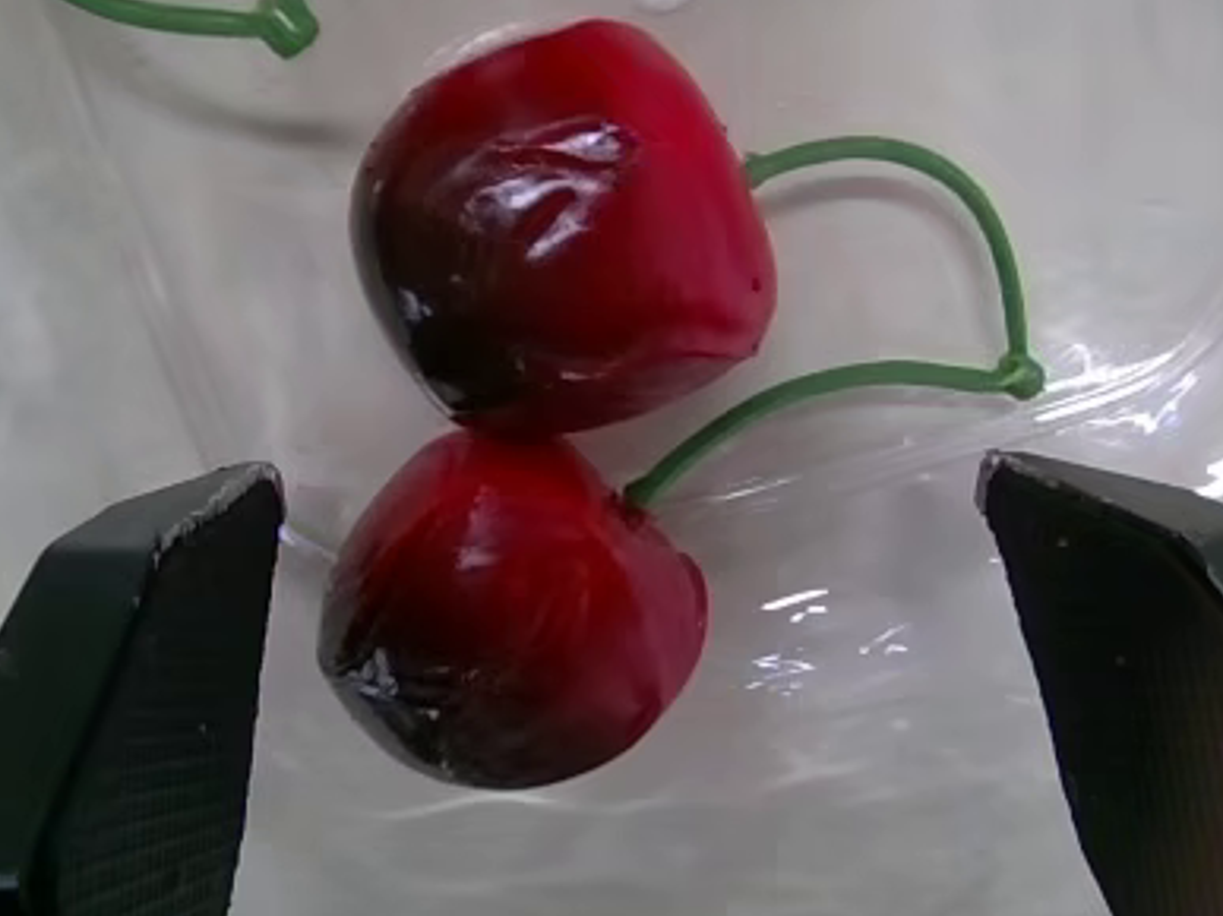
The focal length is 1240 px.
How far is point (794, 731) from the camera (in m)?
0.122
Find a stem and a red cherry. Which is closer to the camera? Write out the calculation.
Stem: at (1012, 377), depth ≈ 11.3 cm
Red cherry: at (513, 623), depth ≈ 8.6 cm
Compare the depths: 8.6 < 11.3
Answer: red cherry
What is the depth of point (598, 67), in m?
0.086
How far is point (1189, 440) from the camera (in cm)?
11.4
